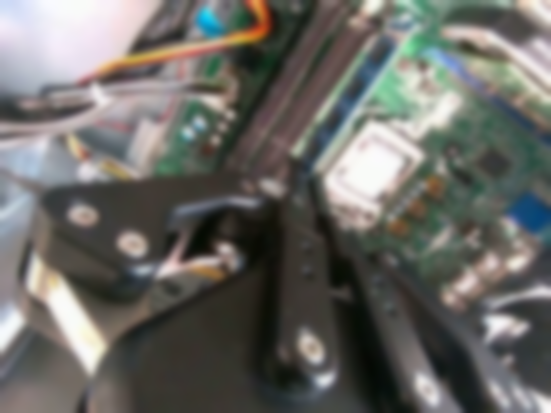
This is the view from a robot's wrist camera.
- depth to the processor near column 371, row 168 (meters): 0.22
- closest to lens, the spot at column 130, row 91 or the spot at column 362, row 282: spot at column 362, row 282
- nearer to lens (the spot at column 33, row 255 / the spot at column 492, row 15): spot at column 33, row 255
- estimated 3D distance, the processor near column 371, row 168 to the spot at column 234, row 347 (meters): 0.17
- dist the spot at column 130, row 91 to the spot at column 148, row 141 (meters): 0.08
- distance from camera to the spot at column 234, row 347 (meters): 0.07
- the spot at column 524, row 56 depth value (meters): 0.12
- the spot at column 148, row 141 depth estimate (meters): 0.22
